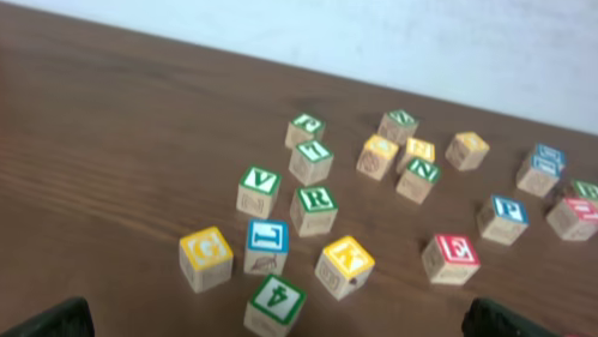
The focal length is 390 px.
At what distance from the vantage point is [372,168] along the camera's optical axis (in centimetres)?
41.3

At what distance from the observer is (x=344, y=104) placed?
0.52 metres

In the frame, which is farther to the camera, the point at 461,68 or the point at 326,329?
the point at 461,68

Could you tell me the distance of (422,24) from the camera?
1.738 ft

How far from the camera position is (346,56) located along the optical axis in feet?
1.86

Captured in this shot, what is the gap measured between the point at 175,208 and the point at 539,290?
1.072 feet

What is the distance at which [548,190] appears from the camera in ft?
1.45

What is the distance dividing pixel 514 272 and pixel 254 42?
43.6 cm

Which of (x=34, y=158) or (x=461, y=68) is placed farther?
(x=461, y=68)

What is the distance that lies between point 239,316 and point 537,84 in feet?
1.71

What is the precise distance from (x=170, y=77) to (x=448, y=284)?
396 millimetres

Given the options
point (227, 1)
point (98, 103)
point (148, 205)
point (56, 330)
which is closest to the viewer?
point (56, 330)

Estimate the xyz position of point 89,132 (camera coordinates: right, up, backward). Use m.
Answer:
(-0.215, 0.037, -0.385)

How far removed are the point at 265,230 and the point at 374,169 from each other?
0.16m

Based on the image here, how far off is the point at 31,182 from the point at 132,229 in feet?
0.34

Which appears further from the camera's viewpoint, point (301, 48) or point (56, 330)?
point (301, 48)

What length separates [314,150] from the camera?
0.38 metres

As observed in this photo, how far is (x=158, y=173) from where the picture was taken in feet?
1.19

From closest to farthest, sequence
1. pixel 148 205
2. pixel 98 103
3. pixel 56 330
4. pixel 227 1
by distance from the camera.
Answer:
1. pixel 56 330
2. pixel 148 205
3. pixel 98 103
4. pixel 227 1

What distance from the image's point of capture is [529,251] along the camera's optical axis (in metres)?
0.38

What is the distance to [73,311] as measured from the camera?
0.278 ft

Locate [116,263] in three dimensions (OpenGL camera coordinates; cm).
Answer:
(-13.7, -7.1, -28.2)

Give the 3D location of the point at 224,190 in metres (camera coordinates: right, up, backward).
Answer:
(-0.070, -0.020, -0.362)
